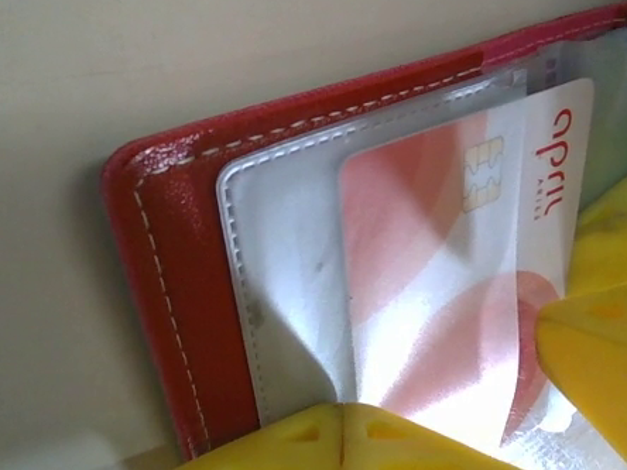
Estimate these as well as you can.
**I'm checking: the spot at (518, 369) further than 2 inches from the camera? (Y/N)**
Y

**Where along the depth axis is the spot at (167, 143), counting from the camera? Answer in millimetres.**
63

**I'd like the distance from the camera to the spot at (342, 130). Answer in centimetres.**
7.1

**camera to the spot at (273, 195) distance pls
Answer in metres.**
0.068

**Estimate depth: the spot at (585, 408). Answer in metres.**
0.095

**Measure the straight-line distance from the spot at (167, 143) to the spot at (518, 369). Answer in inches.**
3.5

